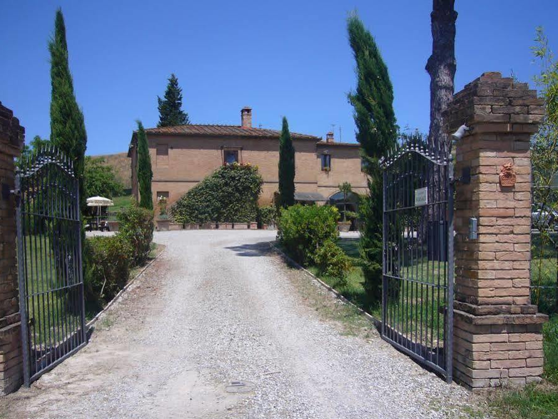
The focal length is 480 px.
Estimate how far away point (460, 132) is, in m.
5.10
